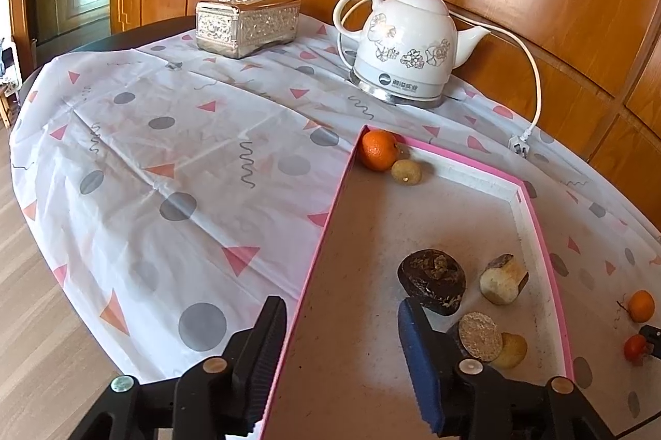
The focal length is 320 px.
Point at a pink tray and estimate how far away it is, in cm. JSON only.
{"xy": [342, 422], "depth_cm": 14.4}
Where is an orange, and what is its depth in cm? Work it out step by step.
Pixel: (379, 150)
Opposite edges: (379, 130), (379, 171)
Span in pixels = 171 - 130 = 41 px
Physical span ~ 3.8 cm
Depth = focal length * physical span / span in pixels = 320 * 3.8 / 41 = 29.7 cm
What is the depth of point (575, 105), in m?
0.406
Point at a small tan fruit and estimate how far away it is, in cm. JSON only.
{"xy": [405, 172], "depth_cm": 27.8}
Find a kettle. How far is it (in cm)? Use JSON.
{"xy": [411, 45], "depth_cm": 37.0}
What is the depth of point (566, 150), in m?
0.435
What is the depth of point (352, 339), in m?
0.179
